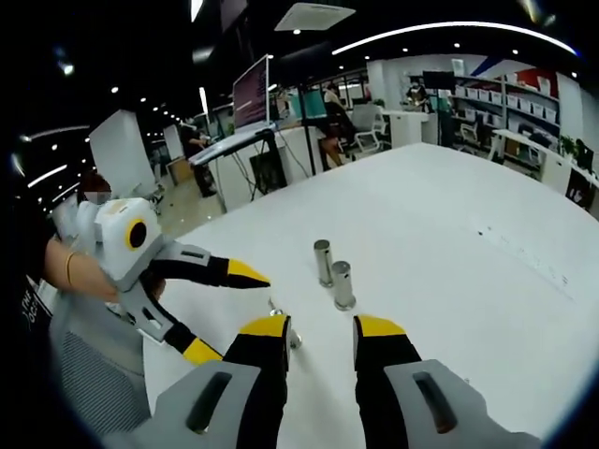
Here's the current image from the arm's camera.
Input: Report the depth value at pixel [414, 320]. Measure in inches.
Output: 7.3 in.
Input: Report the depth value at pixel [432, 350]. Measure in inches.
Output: 5.8 in.
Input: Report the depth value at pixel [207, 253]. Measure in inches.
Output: 7.5 in.
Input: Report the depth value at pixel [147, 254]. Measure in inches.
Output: 5.3 in.
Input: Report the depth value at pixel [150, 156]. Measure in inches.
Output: 127.2 in.
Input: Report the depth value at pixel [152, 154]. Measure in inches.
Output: 129.0 in.
